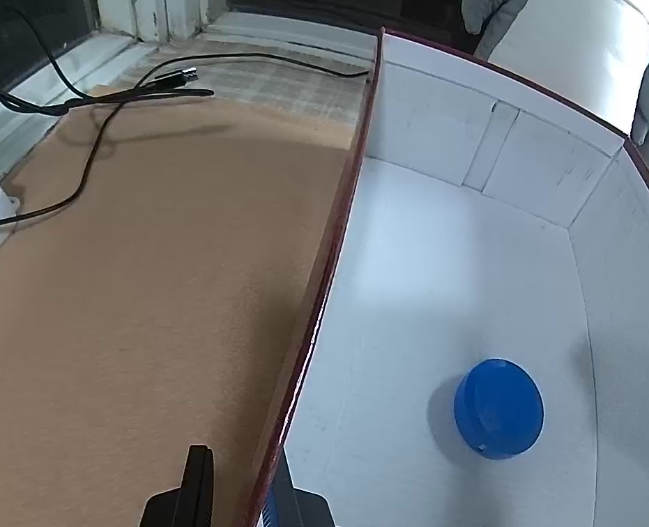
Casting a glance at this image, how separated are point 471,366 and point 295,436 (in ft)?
0.337

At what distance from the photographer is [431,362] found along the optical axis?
212 millimetres

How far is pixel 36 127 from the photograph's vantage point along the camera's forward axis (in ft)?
0.968

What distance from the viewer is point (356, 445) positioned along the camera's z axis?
0.177m

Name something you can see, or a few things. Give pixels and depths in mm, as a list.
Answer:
- blue round lid [499, 408]: 188 mm

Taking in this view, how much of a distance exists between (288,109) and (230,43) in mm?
170

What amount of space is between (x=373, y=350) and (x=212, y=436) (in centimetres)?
8.9

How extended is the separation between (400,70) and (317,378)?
0.658 ft

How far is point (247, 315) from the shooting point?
21.3cm

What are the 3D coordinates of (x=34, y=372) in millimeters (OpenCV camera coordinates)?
(-141, 49, 170)

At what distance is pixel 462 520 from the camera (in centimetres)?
16.3

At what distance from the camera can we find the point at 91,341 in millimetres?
187

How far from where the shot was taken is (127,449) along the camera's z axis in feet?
0.515

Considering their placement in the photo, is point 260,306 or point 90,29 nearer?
point 260,306

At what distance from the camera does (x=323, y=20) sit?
0.459m

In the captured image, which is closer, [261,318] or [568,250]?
[261,318]

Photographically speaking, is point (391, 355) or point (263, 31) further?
point (263, 31)

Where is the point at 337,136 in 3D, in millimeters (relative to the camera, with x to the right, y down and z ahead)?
(13, -101, 333)
